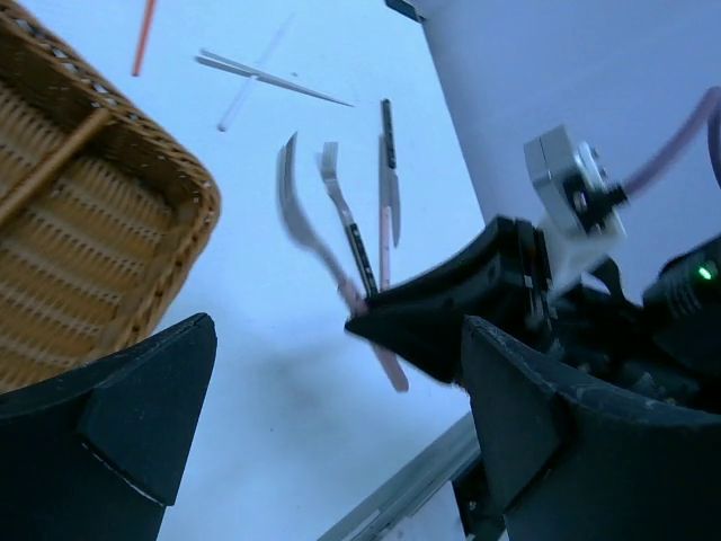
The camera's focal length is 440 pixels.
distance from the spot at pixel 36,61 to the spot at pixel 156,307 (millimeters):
173
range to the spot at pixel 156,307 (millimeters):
286
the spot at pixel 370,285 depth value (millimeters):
531
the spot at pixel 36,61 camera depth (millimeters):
277
